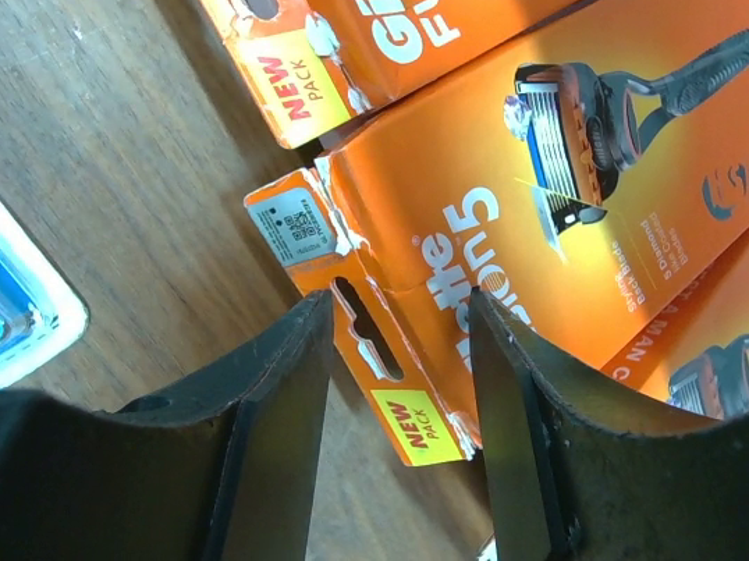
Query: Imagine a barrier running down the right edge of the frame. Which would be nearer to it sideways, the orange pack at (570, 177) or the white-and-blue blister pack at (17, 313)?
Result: The orange pack
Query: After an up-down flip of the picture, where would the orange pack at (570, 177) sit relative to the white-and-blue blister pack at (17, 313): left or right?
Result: Right
